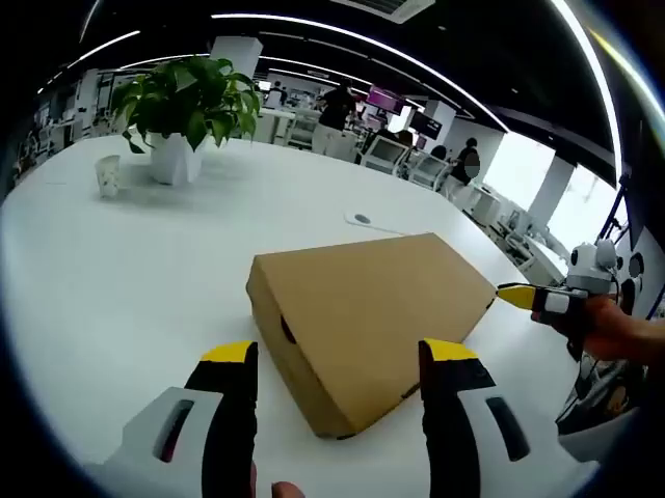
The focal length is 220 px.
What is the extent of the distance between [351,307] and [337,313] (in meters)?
0.015

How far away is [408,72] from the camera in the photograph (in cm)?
395.3

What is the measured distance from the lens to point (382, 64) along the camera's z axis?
3.931 m

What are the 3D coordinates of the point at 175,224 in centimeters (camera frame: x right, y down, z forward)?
(-28.0, -3.9, 29.3)

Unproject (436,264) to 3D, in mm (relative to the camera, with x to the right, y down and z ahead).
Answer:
(125, 21, 266)

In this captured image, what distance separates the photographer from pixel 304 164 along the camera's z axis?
0.755 meters

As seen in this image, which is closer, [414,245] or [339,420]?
[339,420]

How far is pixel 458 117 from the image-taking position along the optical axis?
209.89 inches

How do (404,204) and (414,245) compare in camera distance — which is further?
(404,204)

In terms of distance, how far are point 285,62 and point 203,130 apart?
6758 millimetres

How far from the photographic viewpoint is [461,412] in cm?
4.8

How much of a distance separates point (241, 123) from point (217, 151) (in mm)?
311

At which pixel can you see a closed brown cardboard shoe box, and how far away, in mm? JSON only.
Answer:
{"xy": [364, 311], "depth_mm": 169}

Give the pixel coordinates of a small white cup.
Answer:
(107, 173)

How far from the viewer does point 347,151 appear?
2875mm

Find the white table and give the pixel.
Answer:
(125, 270)

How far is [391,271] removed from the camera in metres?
0.223

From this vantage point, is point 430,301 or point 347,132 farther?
point 347,132

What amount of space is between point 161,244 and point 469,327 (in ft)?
1.361

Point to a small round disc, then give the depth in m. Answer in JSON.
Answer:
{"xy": [362, 219], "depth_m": 0.520}

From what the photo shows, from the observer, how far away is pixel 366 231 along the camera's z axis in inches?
18.62

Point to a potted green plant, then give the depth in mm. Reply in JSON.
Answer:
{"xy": [184, 104], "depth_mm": 256}
